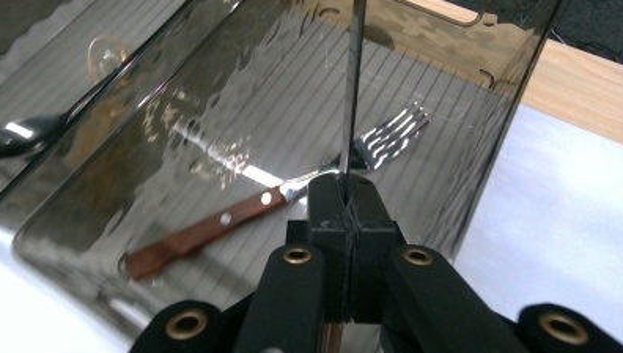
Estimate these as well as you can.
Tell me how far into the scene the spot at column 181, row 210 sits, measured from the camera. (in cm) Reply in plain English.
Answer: The spot at column 181, row 210 has a depth from the camera of 22 centimeters.
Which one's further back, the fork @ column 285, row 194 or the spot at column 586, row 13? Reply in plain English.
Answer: Comparing the spot at column 586, row 13 and the fork @ column 285, row 194, the more distant object is the spot at column 586, row 13.
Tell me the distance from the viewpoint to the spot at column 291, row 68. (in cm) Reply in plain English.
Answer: The image puts the spot at column 291, row 68 at a depth of 26 centimeters.
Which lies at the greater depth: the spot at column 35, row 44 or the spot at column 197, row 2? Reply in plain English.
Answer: Measured from the camera, the farther of the spot at column 35, row 44 and the spot at column 197, row 2 is the spot at column 35, row 44.
